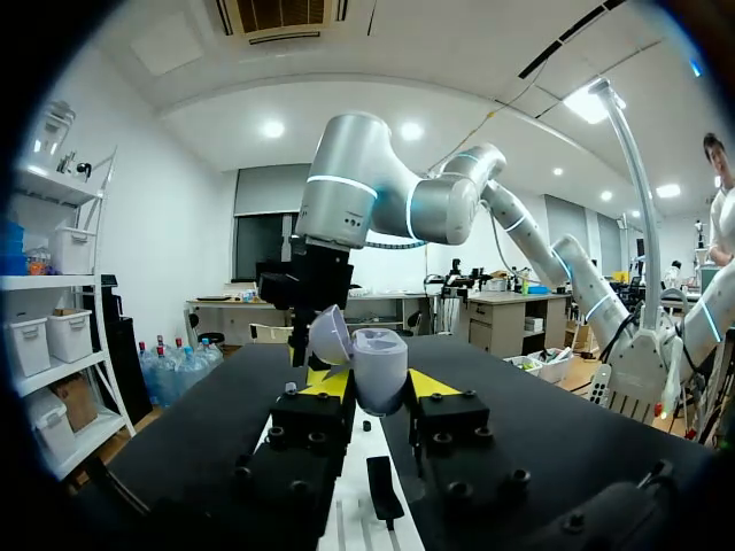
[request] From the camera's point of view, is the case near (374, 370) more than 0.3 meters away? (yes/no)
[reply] no
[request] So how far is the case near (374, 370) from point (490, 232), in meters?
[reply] It comes to 3.590 meters.
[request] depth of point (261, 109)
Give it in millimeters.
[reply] About 1611 millimeters.
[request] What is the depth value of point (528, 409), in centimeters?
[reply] Around 28.0 centimeters.
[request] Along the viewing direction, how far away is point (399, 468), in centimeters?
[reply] The depth is 20.1 centimeters.
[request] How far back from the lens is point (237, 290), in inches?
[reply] Looks like 109.6 inches.
